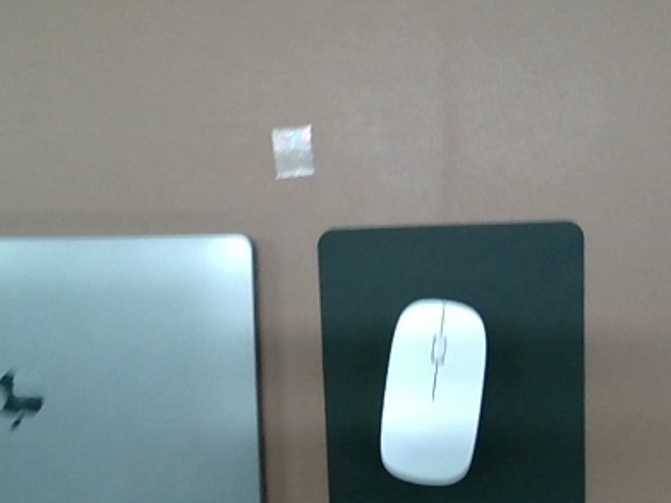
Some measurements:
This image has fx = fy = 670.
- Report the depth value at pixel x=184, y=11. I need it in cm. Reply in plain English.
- The distance from the camera to pixel x=184, y=11 is 42.4 centimeters.
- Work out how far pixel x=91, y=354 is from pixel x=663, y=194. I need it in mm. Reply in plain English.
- Pixel x=91, y=354 and pixel x=663, y=194 are 367 millimeters apart.
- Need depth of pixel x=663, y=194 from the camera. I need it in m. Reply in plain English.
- Measured from the camera, pixel x=663, y=194 is 0.387 meters away.
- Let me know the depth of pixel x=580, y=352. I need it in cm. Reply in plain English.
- The z-distance from the camera to pixel x=580, y=352 is 39.7 centimeters.
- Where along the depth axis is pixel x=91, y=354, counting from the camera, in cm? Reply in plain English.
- In this image, the depth of pixel x=91, y=354 is roughly 43.1 centimeters.
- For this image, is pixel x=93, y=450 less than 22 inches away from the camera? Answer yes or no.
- yes
